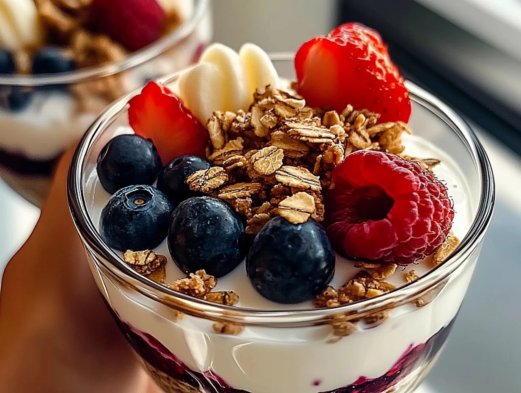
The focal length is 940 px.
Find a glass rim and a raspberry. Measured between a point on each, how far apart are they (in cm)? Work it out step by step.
Glass rim: at (280, 316), depth ≈ 16.1 cm
Raspberry: at (387, 208), depth ≈ 17.9 cm
Difference across the image ≈ 2.8 cm
Depth difference = 17.9 - 16.1 = 1.8 cm
Straight-line distance = √(difference across the image² + depth difference²) = √(2.8² + 1.8²) = 3.3 cm
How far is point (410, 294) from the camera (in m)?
0.167
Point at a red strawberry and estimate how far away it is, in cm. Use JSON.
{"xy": [352, 73], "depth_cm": 20.0}
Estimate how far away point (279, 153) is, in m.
0.184
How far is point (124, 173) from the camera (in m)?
0.193
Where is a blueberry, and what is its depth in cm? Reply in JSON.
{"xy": [291, 261], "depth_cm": 16.6}
